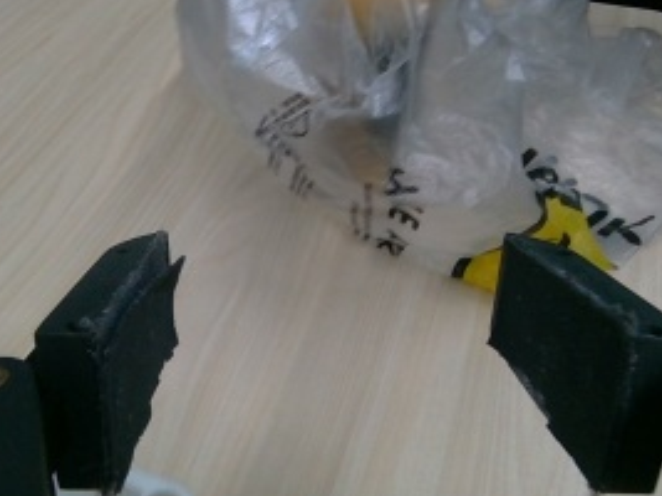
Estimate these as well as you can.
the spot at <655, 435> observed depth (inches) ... 3
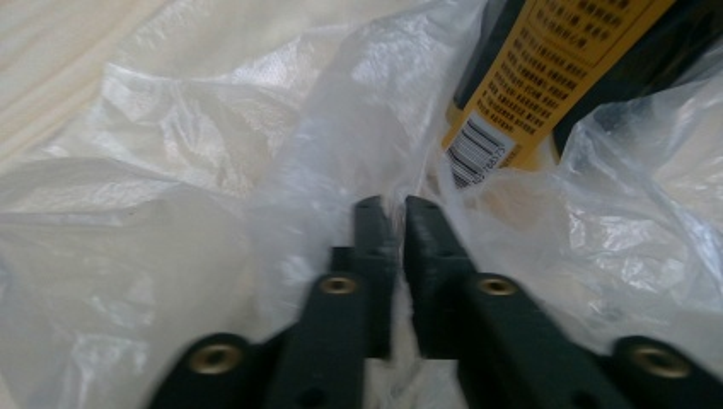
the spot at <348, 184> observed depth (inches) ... 5
